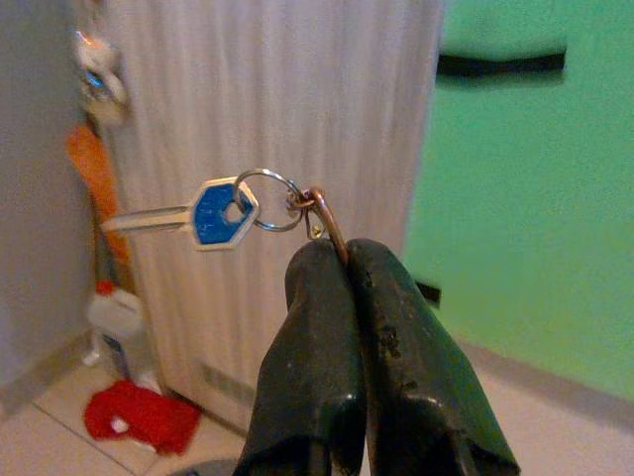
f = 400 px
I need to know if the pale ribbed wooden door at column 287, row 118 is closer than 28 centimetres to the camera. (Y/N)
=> N.
